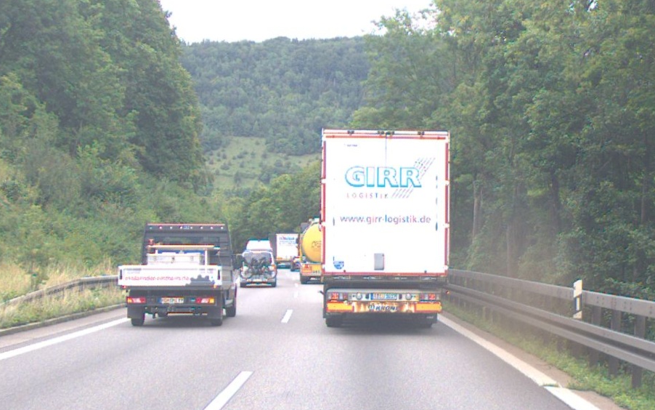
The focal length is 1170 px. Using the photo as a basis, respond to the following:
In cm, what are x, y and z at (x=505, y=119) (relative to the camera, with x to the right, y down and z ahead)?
(717, -328, 4727)

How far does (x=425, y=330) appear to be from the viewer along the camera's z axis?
24.3 meters

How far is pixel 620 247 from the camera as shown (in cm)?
3667

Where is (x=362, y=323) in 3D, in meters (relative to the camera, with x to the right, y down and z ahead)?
(0.79, 2.53, 26.03)

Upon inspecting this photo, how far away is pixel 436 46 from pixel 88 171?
22.0 meters

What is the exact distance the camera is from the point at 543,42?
3784cm

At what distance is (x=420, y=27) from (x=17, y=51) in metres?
29.0

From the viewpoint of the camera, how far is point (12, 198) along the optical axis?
62053mm

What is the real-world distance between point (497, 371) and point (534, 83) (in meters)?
26.5

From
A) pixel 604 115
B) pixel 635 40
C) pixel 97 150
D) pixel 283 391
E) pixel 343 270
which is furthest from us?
pixel 97 150

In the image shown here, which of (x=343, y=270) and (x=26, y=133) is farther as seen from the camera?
(x=26, y=133)

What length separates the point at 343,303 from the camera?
74.9 feet

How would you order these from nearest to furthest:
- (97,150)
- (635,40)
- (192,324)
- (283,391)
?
(283,391) → (192,324) → (635,40) → (97,150)

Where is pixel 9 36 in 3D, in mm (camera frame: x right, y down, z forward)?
(-21364, -10752, 80870)

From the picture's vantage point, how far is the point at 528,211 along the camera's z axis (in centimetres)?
5408

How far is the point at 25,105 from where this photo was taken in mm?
78123

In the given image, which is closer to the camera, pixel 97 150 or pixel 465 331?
pixel 465 331

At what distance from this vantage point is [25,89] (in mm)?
80890

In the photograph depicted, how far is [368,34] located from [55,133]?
21424mm

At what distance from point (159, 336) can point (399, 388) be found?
9.20 meters

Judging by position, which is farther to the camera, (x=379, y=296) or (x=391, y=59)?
(x=391, y=59)

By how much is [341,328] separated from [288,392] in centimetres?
1128

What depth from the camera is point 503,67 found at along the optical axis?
4272cm
